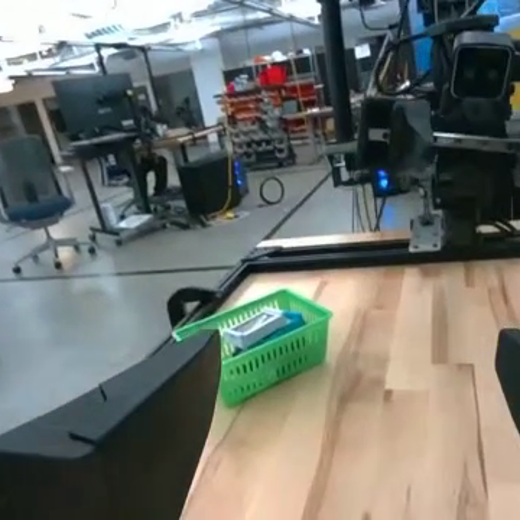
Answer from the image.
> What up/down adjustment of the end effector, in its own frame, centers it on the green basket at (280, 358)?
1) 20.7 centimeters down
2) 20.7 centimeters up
1) 20.7 centimeters down
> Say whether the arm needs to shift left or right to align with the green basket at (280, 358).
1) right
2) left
2) left
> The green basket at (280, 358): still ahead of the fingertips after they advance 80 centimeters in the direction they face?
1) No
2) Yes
1) No
